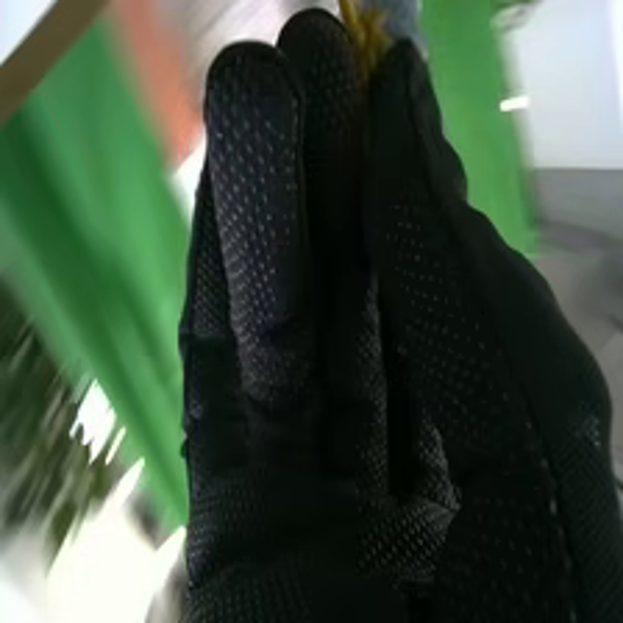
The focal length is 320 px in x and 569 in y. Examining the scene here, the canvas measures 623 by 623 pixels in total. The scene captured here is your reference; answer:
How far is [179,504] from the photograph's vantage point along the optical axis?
5.006 feet

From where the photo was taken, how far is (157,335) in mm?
1402

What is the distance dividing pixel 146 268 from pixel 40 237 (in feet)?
1.263

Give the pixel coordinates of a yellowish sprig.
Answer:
(365, 37)

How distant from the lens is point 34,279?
1.249 m

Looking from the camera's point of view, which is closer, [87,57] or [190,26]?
[190,26]

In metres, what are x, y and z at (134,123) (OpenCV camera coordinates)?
(-0.737, -0.428, 1.279)

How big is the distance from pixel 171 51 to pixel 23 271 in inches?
40.33

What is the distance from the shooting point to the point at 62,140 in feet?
4.035

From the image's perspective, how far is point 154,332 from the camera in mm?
1399

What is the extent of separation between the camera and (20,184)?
1208 mm

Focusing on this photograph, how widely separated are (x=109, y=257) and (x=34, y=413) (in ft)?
4.986

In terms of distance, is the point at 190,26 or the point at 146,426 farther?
the point at 146,426

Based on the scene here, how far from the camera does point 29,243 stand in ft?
4.047

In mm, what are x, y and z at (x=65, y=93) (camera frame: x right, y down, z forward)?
(-965, -471, 1206)

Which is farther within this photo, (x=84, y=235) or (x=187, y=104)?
(x=84, y=235)

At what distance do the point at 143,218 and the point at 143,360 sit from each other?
35.4 centimetres

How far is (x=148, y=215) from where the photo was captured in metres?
1.340
